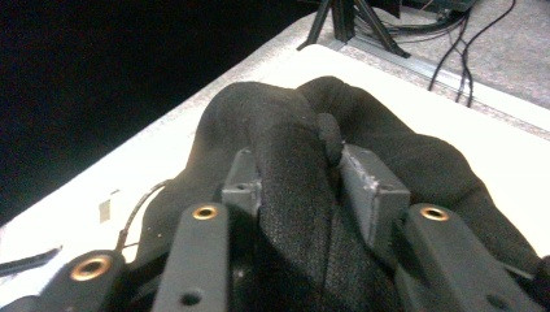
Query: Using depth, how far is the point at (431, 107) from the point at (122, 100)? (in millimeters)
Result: It's about 1139 mm.
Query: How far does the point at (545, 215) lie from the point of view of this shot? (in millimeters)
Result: Depth: 308 mm.
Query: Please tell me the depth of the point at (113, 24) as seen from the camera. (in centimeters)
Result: 96.1 cm from the camera.
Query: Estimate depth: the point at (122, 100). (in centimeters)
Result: Somewhere near 115.5 cm.
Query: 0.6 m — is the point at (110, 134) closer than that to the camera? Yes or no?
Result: No.
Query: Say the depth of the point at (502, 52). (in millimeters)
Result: It's about 1223 mm away.
